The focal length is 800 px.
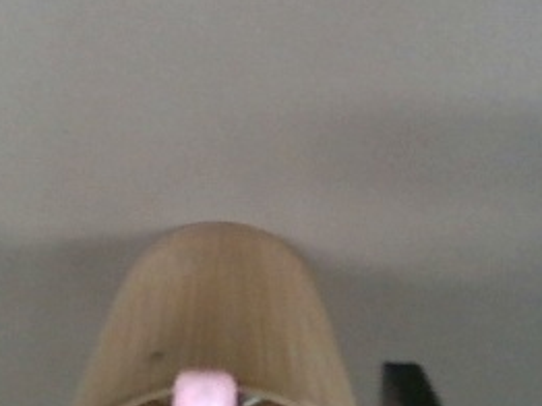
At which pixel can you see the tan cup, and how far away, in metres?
(214, 342), 0.209 metres

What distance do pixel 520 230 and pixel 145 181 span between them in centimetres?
14.3

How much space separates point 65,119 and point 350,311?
5.15 inches

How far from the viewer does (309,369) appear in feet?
0.691

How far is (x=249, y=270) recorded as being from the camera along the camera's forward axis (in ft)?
0.877

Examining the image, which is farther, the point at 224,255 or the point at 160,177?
the point at 160,177

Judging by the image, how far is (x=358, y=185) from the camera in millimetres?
304

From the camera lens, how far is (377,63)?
0.960ft

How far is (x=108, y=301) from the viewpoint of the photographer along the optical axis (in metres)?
0.311

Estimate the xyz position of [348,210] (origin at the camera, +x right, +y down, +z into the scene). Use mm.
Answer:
(29, 2, 307)

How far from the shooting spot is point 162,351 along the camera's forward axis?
20.8 centimetres

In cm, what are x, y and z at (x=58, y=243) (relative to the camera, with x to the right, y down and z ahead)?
(-8.1, 1.5, 30.5)

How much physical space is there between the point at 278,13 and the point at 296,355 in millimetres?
129

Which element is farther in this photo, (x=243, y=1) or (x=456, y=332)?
(x=456, y=332)

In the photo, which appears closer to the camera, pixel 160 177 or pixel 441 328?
pixel 160 177

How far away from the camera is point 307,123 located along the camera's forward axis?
297 millimetres

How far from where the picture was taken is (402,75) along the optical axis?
0.966 feet

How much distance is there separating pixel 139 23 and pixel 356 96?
3.31 inches
